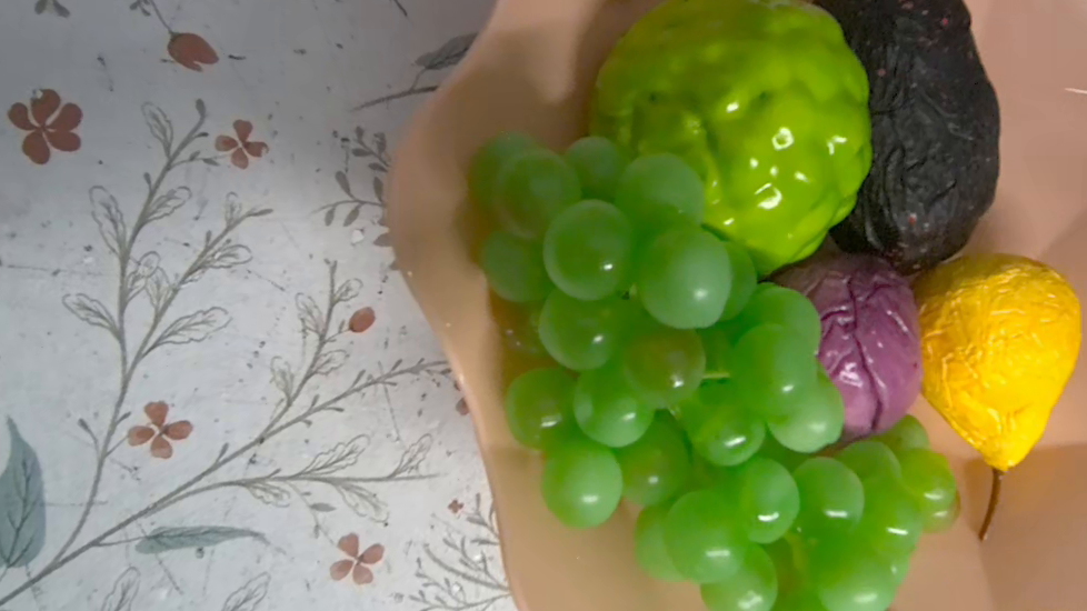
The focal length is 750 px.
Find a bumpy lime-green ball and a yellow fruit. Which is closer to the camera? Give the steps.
Bumpy lime-green ball: pixel (730, 82), depth ≈ 17.3 cm
Yellow fruit: pixel (997, 304), depth ≈ 21.7 cm
Comparison: 17.3 < 21.7
Closer: bumpy lime-green ball
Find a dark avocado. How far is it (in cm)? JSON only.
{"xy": [900, 8], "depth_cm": 20.7}
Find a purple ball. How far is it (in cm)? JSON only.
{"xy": [856, 291], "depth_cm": 20.6}
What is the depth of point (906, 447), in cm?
22.3
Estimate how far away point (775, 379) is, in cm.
15.7
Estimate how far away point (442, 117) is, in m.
0.16
